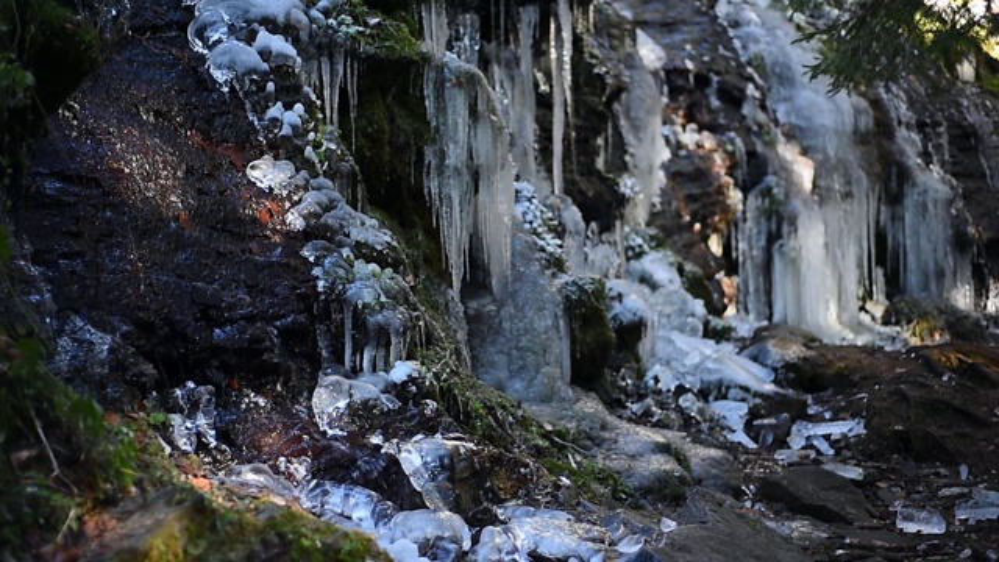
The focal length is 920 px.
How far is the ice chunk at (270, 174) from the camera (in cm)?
581.2
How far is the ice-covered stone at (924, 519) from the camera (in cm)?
674.2
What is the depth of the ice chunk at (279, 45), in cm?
629.7
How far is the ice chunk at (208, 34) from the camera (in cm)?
623.4
